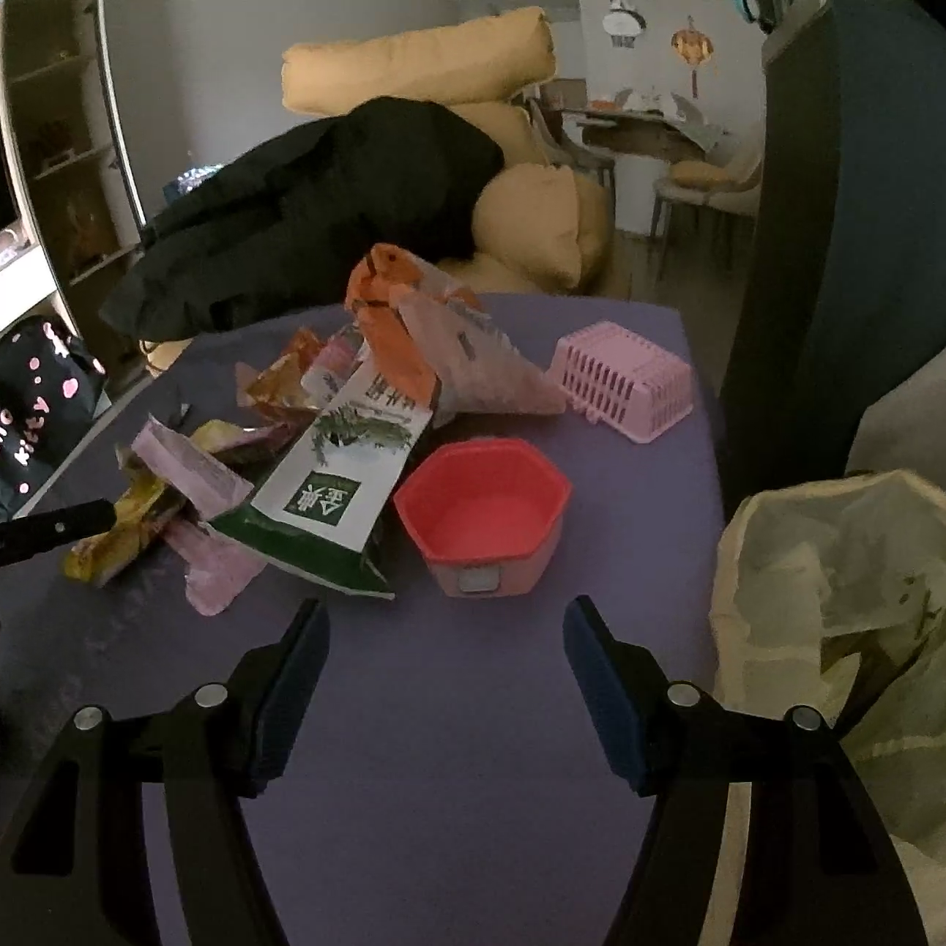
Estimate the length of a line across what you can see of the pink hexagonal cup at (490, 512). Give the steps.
Physical span ≈ 7.2 cm
Edges: (449, 443), (535, 585)
Span in pixels = √((535 − 449)² + (585 − 443)²) = 166 px
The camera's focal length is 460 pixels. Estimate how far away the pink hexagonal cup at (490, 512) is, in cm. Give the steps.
Depth = focal length × physical span ÷ span in pixels = 460 × 7.2 ÷ 166 = 20.0 cm
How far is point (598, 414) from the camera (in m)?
0.248
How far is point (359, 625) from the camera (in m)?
0.182
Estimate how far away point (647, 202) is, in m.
2.001
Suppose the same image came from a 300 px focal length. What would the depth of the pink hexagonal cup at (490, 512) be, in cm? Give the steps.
Depth = focal length × physical span ÷ span in pixels = 300 × 7.2 ÷ 166 = 13.0 cm
